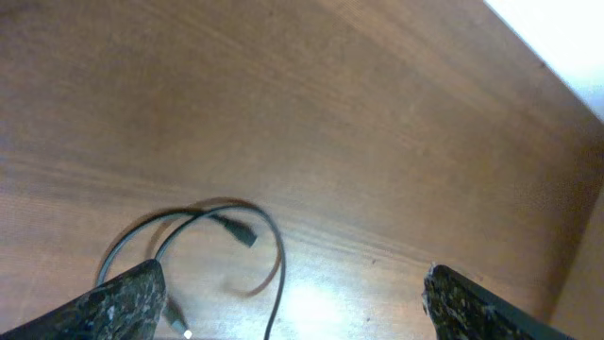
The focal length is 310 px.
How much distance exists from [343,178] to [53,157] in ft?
0.99

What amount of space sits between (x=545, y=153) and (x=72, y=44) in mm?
782

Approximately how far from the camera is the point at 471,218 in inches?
21.41

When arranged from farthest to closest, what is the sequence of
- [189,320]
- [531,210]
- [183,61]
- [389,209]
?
[531,210] > [389,209] > [189,320] > [183,61]

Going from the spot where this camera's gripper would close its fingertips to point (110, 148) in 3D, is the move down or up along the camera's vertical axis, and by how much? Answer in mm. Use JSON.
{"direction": "up", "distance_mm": 54}

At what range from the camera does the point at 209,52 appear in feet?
0.98

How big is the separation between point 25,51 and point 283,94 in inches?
8.79

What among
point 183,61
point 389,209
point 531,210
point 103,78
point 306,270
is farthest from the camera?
point 531,210

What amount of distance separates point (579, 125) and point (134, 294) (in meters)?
0.88

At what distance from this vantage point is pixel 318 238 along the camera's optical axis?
40.0 cm

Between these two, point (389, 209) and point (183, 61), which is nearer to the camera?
point (183, 61)

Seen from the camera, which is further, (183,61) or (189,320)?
(189,320)

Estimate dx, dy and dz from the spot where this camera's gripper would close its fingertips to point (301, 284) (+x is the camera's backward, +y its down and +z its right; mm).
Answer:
(-306, 116, -1)

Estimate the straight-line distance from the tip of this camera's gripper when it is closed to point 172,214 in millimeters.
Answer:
255

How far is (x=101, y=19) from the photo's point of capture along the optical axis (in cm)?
25.7

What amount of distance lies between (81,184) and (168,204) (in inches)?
2.98

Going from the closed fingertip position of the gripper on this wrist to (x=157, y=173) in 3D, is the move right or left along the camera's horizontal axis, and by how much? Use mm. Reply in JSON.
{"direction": "left", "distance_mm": 142}

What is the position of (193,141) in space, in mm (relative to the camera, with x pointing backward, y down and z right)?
(-309, -30, -110)

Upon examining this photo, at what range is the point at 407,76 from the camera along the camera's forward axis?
1.372ft

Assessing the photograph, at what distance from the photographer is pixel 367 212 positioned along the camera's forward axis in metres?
0.43

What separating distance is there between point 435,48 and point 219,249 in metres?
0.40

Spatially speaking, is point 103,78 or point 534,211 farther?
point 534,211

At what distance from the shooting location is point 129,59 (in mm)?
272

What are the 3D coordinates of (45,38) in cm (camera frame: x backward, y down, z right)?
(-24.4, -10.6, -20.6)

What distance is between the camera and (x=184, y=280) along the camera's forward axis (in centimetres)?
33.1

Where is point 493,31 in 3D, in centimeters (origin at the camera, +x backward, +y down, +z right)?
(-48.0, -22.0, 30.1)

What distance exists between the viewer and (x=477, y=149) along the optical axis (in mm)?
515
